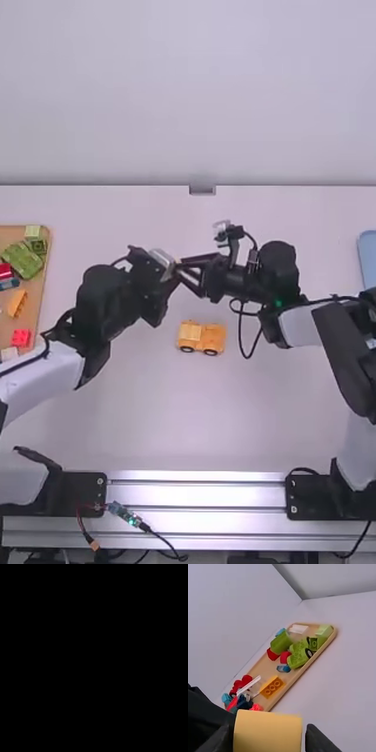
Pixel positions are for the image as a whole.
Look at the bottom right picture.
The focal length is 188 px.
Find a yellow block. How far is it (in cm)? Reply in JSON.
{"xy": [267, 738], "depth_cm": 8.4}
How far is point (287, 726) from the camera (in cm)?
8.5
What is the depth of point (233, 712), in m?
0.519
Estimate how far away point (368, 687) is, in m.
0.288
